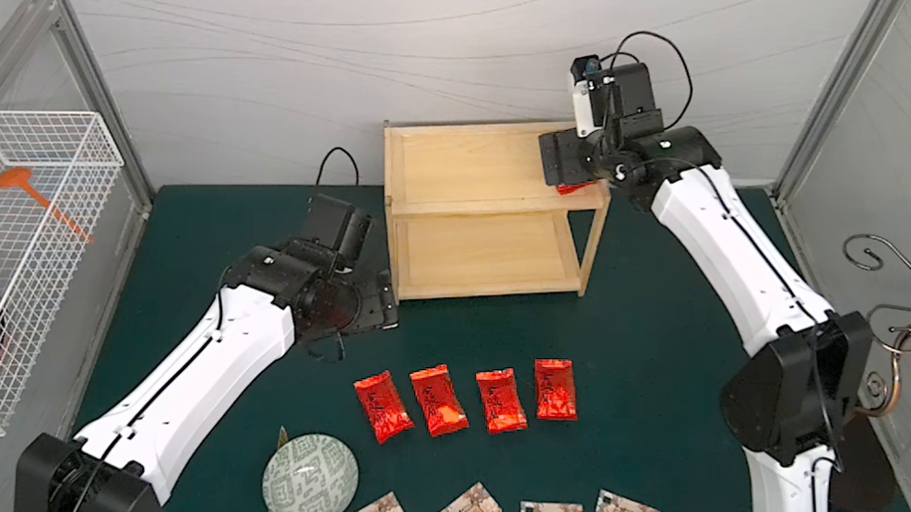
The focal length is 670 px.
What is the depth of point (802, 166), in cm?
120.0
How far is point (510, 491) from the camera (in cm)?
88.4
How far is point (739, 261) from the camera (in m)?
0.59
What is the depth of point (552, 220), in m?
1.17
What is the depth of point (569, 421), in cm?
93.8
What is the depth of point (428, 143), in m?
1.01
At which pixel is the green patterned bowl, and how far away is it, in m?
(309, 482), 0.883 m
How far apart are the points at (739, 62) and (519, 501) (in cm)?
76.0
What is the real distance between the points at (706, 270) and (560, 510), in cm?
41.1
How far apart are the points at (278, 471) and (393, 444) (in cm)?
15.5
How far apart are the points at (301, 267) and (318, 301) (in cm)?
3.5
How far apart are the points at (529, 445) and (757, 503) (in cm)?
34.6
